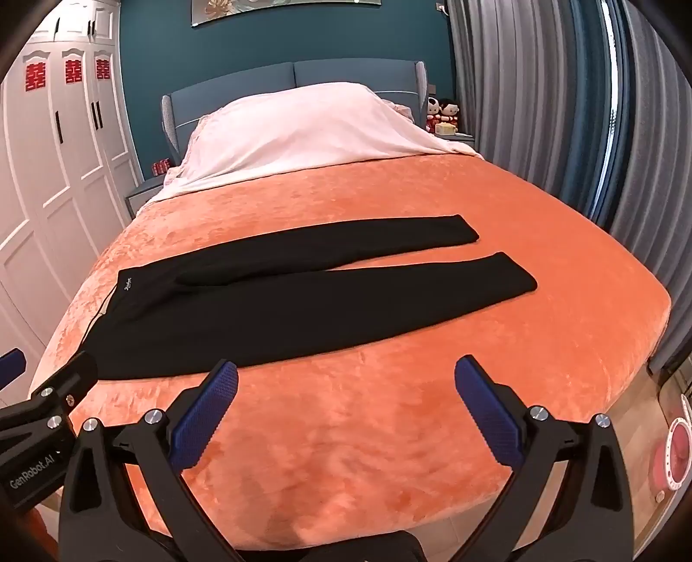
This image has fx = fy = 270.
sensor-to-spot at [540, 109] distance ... 101 cm
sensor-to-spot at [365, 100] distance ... 110 cm
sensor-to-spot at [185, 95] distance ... 132 cm
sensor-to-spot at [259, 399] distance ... 32 cm
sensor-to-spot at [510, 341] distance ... 36 cm
